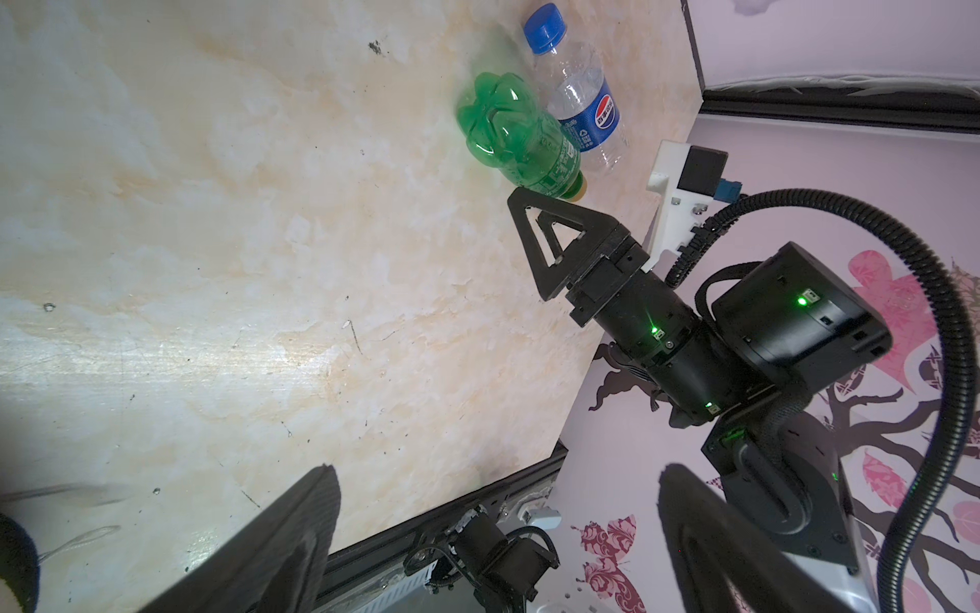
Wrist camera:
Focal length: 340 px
Which way should the gripper move sideways to back away from the blue cap @ [546, 24], right or left, from the camera's view?
Answer: left
From the camera's view, to sweep the blue-capped bottle @ [569, 77] away from the gripper, do you sweep to the left?
Answer: no
